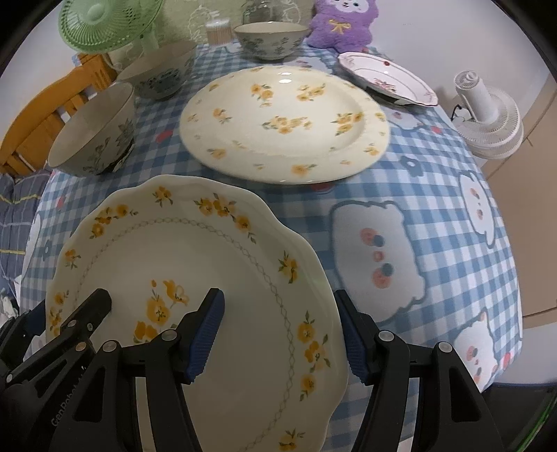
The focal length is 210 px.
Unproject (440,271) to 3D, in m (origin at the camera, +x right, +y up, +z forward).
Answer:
(0.146, -0.029, 0.150)

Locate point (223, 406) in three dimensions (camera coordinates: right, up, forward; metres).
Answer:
(-0.032, -0.100, 0.096)

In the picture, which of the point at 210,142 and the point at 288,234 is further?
the point at 210,142

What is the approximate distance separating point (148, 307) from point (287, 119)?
0.216 meters

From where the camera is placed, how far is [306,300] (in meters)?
0.102

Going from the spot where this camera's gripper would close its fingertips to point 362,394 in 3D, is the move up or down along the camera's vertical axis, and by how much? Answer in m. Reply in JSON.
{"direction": "down", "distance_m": 0.076}

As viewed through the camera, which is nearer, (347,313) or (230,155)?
(347,313)

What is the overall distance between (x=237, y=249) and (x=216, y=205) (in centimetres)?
2.9

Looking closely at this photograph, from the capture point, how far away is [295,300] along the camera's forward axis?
106 millimetres

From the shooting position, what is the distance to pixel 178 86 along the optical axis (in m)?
0.228

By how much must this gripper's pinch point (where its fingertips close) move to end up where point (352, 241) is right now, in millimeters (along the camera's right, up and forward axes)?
(57, 34, 30)

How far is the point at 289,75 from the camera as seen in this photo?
0.212 m

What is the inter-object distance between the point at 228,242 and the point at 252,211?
26 mm

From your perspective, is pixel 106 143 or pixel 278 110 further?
pixel 278 110

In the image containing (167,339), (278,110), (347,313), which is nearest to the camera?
(167,339)

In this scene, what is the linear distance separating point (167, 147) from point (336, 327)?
23.0 centimetres

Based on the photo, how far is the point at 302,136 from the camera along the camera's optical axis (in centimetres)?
19.1

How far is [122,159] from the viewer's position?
18.5 cm

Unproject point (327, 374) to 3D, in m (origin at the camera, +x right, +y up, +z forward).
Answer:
(0.024, -0.064, 0.083)

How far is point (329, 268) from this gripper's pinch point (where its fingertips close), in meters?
0.046

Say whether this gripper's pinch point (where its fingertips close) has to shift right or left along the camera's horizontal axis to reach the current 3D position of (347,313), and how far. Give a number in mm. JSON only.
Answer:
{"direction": "right", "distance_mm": 31}

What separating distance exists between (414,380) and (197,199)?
210mm

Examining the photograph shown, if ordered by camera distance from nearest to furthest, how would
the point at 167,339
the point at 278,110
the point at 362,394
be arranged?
the point at 167,339 → the point at 362,394 → the point at 278,110

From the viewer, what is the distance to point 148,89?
0.195 m

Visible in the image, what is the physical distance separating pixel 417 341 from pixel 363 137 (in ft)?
0.575

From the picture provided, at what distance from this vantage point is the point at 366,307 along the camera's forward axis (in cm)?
14.1

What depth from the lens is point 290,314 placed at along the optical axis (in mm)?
107
